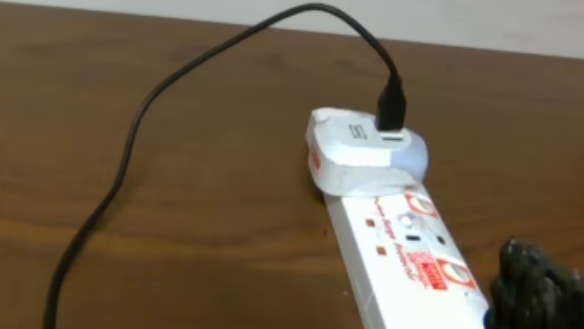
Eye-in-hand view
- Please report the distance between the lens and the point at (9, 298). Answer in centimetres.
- 28.3 cm
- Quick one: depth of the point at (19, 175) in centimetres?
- 35.8 cm
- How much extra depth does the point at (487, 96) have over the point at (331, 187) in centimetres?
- 21.8 cm
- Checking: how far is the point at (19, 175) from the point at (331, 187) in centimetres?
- 20.6 cm
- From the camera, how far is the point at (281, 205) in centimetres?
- 38.8 cm
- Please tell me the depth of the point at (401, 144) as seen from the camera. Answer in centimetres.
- 36.5 cm
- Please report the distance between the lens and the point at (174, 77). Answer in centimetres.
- 49.0 cm
